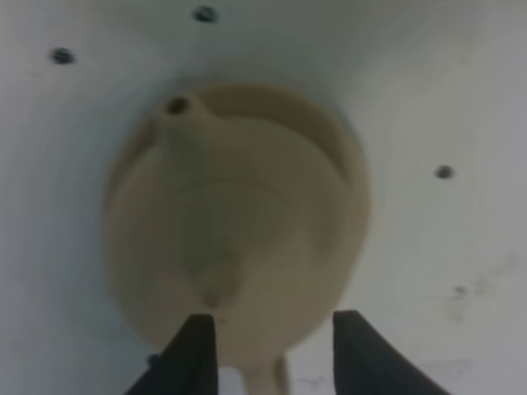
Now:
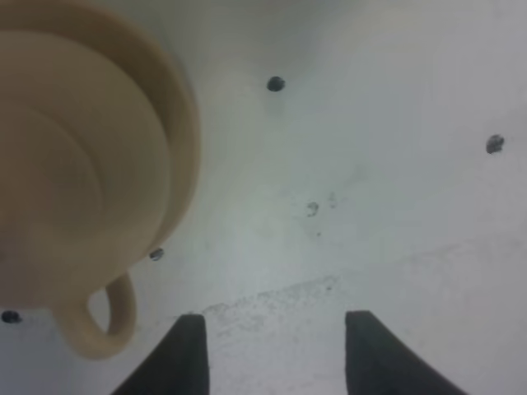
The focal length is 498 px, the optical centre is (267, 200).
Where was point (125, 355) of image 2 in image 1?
out of view
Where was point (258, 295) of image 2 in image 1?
hidden
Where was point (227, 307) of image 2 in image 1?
hidden
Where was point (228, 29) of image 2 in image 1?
[393, 119]
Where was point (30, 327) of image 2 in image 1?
hidden
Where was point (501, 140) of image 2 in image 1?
out of view
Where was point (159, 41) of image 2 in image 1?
[329, 125]
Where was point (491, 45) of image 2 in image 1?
out of view
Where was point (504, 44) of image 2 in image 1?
out of view
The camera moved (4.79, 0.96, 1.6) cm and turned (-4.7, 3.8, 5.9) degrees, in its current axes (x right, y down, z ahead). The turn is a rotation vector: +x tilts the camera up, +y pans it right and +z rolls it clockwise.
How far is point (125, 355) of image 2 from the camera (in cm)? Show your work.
Same point in image 1: out of view, so can't triangulate
Depth by eye ≈ 23.4 cm
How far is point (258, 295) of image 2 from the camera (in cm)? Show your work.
Same point in image 1: hidden, so can't triangulate
Depth by eye ≈ 22.7 cm
